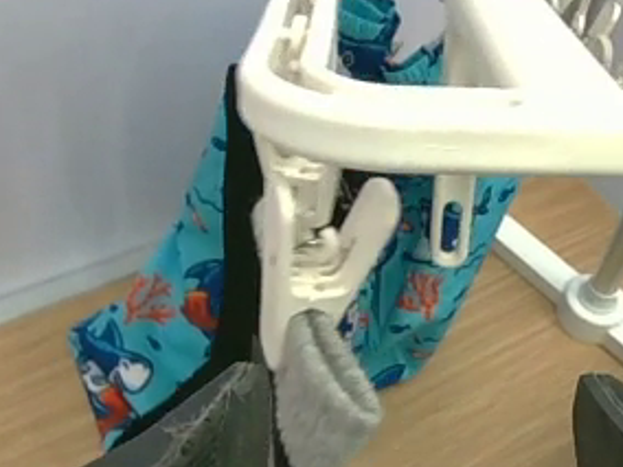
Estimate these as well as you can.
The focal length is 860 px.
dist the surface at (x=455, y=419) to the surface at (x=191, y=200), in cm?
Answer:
25.5
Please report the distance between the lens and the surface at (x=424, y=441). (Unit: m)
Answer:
0.631
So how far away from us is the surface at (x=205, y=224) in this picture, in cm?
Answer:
63.8
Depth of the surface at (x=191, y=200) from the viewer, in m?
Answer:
0.638
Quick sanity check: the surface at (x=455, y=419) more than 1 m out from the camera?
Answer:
No
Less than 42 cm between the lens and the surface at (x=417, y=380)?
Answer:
No
